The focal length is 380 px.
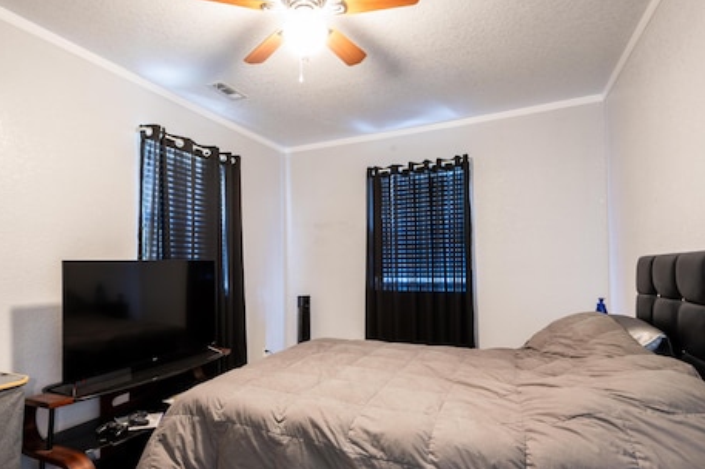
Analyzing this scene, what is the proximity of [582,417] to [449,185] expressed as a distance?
9.38ft

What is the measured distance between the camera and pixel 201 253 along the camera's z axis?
3250 mm

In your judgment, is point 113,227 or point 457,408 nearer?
point 457,408

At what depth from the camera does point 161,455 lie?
1507mm

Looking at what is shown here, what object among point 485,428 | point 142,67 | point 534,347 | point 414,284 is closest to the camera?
point 485,428

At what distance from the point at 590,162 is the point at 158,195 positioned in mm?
3624

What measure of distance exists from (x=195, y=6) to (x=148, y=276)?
165 centimetres

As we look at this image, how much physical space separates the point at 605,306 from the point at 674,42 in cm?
208

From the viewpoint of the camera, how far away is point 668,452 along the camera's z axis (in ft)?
3.35

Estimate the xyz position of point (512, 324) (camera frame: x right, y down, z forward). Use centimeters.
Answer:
(149, 86, 353)

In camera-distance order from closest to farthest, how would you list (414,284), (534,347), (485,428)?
(485,428)
(534,347)
(414,284)

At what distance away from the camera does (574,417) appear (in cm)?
118

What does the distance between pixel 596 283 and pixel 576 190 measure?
83 cm

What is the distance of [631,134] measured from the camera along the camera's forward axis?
2654 mm

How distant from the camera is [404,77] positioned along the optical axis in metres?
3.00

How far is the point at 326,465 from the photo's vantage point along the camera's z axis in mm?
1286

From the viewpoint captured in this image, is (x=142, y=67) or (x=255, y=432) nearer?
(x=255, y=432)

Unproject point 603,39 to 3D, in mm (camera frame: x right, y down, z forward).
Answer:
(1592, -1226, 2582)

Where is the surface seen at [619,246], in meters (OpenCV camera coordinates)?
(2.09, 0.11, 3.06)

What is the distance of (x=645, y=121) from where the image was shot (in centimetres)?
238

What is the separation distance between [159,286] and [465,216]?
2.75 metres

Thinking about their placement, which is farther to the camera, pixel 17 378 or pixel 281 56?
pixel 281 56

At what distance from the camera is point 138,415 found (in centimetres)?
229
